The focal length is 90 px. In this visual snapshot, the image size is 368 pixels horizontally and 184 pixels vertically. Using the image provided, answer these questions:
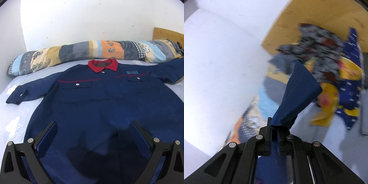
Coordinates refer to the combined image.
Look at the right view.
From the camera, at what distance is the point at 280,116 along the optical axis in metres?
0.09

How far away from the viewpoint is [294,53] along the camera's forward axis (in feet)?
1.35

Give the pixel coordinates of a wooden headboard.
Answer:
(320, 18)

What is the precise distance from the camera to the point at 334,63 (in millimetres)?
258

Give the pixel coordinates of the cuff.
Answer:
(297, 92)

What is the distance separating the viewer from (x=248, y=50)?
0.94 metres

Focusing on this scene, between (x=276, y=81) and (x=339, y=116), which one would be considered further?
(x=276, y=81)

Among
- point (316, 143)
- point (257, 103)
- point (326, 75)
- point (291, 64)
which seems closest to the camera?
point (316, 143)

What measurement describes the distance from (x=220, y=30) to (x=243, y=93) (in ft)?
3.01

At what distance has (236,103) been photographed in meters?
0.97

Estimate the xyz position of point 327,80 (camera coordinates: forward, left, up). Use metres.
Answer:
(0.269, -0.183, 0.041)

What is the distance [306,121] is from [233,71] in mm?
911

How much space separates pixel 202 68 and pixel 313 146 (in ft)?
3.87

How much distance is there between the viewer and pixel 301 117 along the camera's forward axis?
40.0cm

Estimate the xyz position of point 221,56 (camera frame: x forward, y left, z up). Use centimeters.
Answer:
(82.1, 62.5, 42.0)

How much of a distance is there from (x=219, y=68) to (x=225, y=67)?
0.07 meters

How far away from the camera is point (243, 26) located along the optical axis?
82.0cm

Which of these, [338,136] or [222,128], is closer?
[338,136]

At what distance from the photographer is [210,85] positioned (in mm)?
817
